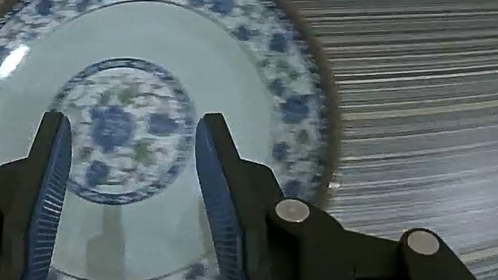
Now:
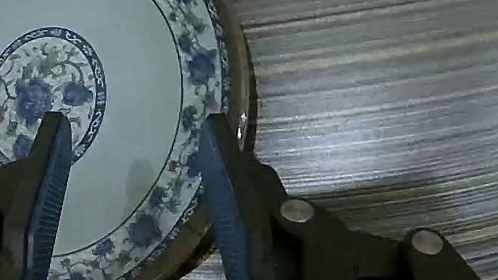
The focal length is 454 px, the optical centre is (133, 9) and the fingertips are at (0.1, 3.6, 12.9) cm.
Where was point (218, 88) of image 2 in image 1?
[313, 127]
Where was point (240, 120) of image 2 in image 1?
[335, 157]
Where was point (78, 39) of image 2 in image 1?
[164, 73]
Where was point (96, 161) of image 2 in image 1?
[185, 191]
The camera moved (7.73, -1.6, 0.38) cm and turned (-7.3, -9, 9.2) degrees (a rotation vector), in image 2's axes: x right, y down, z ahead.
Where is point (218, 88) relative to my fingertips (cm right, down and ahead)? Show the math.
In image 1: (313, 127)
Lens distortion: too large to triangulate
Depth by eye ~ 16.3 cm
Right of the camera = (x - centre x) * depth / focal length = (218 - 133) * 16.3 / 454 = 3.1 cm
Down from the camera = (y - centre y) * depth / focal length = (88 - 9) * 16.3 / 454 = 2.8 cm
From the fingertips = (right, down, depth) - fingertips = (3.1, 2.8, 16.3) - (0.1, 3.6, 12.9) = (3.0, -0.8, 3.4) cm
Would the fingertips close on that exact spot? no
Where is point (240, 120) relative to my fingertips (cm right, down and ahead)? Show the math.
In image 1: (335, 157)
Lens distortion: too large to triangulate
Depth by eye ~ 15.4 cm
Right of the camera ~ 3.8 cm
Down from the camera ~ 4.0 cm
From the fingertips = (right, down, depth) - fingertips = (3.8, 4.0, 15.4) - (0.1, 3.6, 12.9) = (3.7, 0.4, 2.5) cm
Would the fingertips close on that exact spot? no
